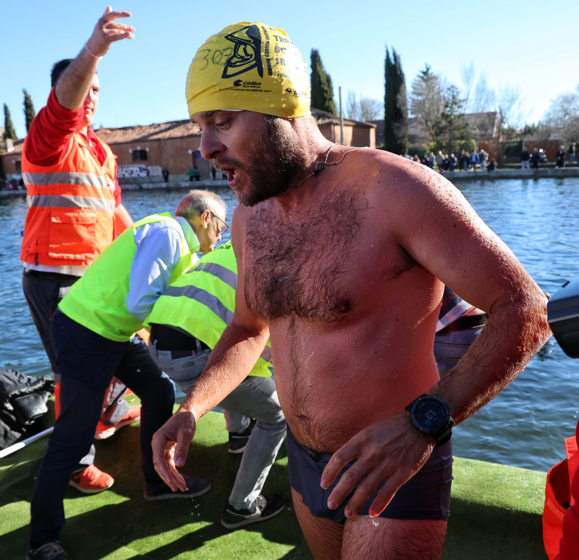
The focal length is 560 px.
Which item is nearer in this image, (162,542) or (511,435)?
(162,542)

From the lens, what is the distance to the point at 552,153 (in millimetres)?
51438

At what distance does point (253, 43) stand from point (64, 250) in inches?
102

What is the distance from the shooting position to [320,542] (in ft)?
7.02

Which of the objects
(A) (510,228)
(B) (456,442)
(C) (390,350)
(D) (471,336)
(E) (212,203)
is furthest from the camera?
(A) (510,228)

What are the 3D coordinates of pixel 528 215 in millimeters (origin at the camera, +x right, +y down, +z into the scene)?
(8695, -2364, 20359)

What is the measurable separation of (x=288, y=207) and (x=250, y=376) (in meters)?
1.50

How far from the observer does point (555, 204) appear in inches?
893

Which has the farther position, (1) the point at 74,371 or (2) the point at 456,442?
(2) the point at 456,442

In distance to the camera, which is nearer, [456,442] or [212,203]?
[212,203]

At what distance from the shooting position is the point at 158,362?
3494 mm

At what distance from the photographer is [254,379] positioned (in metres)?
3.31

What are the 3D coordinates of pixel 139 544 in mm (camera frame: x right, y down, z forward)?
(-883, 1555, 3293)

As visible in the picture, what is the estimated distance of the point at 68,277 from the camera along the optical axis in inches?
161

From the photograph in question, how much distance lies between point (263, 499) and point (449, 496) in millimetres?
1858

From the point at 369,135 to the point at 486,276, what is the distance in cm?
5961

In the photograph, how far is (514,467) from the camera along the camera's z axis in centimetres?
334

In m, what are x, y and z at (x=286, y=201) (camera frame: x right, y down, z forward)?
(-0.01, -0.29, 2.08)

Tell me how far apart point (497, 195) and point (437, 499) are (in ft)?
87.8

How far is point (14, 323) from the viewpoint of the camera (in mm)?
10758

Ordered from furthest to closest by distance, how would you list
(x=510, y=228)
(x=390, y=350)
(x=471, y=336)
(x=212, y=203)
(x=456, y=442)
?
(x=510, y=228), (x=456, y=442), (x=212, y=203), (x=471, y=336), (x=390, y=350)

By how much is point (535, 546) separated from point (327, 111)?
57.1 meters

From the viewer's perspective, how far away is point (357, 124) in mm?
56438
